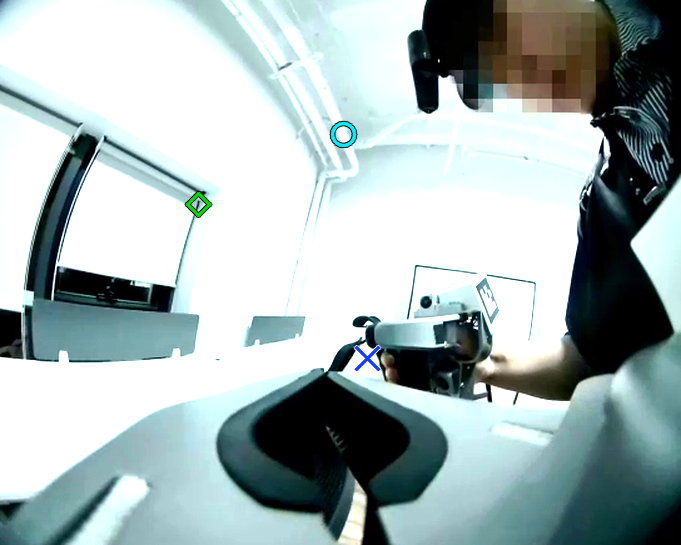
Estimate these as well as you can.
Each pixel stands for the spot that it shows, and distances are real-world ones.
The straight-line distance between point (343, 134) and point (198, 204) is 146 cm.
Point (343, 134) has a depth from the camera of 163 cm.
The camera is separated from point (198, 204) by 104 cm.
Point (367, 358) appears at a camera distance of 196 cm.
